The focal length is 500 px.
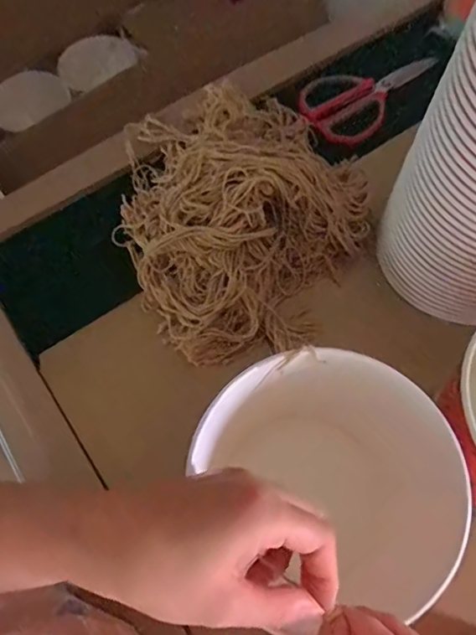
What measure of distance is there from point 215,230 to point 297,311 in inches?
4.51

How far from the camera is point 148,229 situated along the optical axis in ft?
1.60

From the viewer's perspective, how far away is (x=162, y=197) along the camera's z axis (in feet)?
1.62

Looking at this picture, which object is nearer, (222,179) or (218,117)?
(222,179)

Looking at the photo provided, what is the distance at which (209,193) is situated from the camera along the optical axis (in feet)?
1.49

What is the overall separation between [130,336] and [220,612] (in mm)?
294

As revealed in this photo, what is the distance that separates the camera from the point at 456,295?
43.1cm

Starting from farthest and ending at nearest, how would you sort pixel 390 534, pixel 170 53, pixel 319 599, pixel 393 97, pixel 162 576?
pixel 170 53 → pixel 393 97 → pixel 390 534 → pixel 319 599 → pixel 162 576

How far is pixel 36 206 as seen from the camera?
521 mm

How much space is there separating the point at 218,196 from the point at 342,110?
0.23 metres

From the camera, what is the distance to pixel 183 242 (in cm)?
45.2

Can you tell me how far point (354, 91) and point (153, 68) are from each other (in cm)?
32.2

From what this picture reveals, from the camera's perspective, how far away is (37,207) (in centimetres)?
52.2

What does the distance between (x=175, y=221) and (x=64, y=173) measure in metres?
0.16

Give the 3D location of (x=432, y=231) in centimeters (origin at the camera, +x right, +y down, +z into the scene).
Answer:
(16.0, -7.0, 41.2)

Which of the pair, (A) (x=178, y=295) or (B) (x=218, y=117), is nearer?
(A) (x=178, y=295)

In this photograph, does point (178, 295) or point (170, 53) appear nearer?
point (178, 295)

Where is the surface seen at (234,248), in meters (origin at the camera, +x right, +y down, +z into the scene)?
(-0.003, -0.061, 0.444)

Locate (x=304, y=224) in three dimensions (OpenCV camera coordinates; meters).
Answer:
(0.063, -0.088, 0.475)

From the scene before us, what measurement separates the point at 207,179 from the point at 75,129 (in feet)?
1.50

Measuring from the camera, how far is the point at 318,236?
48.1 centimetres

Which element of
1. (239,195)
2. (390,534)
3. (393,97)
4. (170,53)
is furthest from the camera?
(170,53)

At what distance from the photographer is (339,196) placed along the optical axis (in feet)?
1.54
